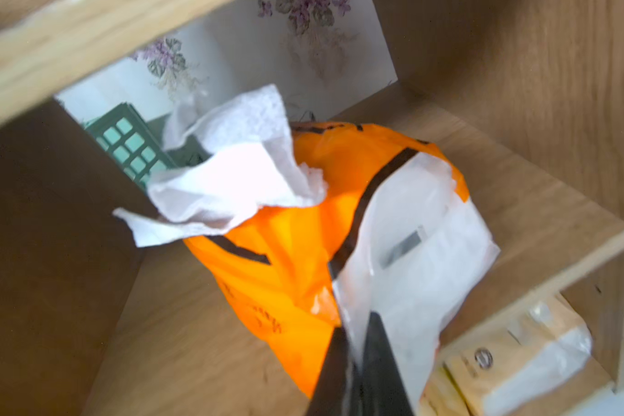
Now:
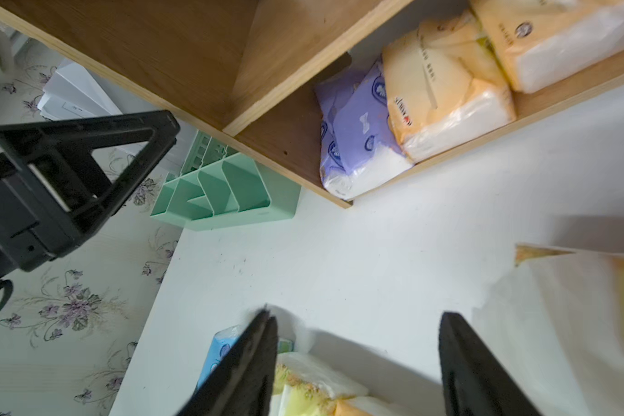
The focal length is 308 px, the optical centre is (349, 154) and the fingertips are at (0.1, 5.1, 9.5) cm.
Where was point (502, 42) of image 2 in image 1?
[465, 374]
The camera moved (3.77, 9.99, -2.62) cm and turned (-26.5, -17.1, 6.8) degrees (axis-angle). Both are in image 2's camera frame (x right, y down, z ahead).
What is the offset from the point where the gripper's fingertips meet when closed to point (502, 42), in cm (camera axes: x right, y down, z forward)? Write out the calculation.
Same point in image 1: (465, 374)
Lens distortion: small, but non-square pixels can throw off triangulation
Estimated depth ~ 22.9 cm
Right of the camera ~ 11.4 cm
Down from the camera ~ -7.8 cm
From the fingertips = (right, down, depth) - fingertips = (11.4, -7.8, 22.9) - (0.1, 5.1, 9.5) = (11.3, -12.9, 13.4) cm
Would the fingertips close on that exact spot? no
